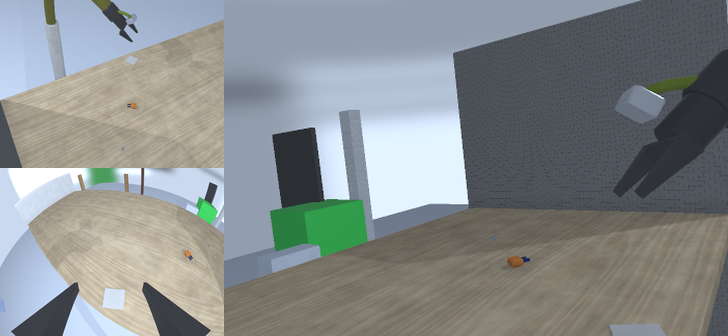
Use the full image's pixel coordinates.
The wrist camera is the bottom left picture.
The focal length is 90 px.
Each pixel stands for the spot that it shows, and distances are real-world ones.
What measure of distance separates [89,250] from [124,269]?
152mm

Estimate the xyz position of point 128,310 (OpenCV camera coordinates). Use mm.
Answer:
(43, 156, 197)

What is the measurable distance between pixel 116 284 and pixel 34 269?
1872 millimetres

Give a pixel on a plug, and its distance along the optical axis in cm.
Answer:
(188, 254), 24.5 cm

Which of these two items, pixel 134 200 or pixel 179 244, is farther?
pixel 134 200

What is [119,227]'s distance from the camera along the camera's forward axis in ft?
1.265

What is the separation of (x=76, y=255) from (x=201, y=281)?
49.5 cm

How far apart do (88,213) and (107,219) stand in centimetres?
15.7

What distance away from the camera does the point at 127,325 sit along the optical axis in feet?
0.564

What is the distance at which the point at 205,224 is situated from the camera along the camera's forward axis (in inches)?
14.14

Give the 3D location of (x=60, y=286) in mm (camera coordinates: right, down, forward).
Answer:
(-741, 490, 1051)

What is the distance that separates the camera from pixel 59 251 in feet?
1.137

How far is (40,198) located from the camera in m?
0.679

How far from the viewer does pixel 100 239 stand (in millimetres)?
354

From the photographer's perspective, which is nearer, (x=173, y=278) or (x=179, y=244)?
(x=173, y=278)

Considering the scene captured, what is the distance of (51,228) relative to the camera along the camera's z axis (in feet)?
1.544

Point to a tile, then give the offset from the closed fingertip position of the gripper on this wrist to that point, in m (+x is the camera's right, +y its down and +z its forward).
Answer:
(113,299), offset (0.007, 0.092, 0.134)

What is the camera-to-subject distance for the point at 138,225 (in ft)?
1.249

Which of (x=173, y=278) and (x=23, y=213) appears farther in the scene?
(x=23, y=213)
